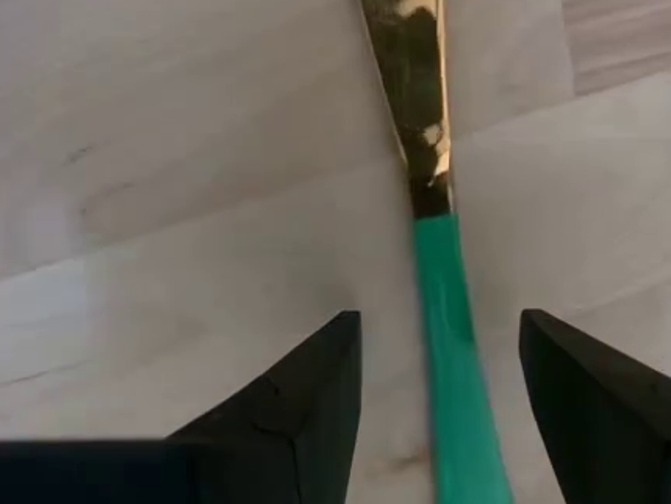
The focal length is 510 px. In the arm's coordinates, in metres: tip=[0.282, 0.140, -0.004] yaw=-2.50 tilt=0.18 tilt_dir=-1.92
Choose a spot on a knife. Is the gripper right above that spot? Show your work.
Knife: pixel (426, 193)
Going straight down, the gripper lands at: (437, 328)
Error right in the picture ~ -0.004 m
Error up in the picture ~ 0.030 m
Picture right, in the arm's axes = (cos(yaw), sin(yaw)) = (cos(-2.50), sin(-2.50)) = (-0.801, -0.598)
Picture up, in the arm's axes = (-sin(yaw), cos(yaw)) = (0.598, -0.801)
Move = error right * picture right + error up * picture up = -0.004 * (-0.801, -0.598) + 0.030 * (0.598, -0.801) = (0.021, -0.022) m
New position = tip + move = (0.282, 0.140) + (0.021, -0.022) = (0.303, 0.118) m
Distance to move = sqrt(0.021**2 + (-0.022)**2) = 0.030 m
Lined up (within 0.02 m)? 0.030 >= 0.02, so no
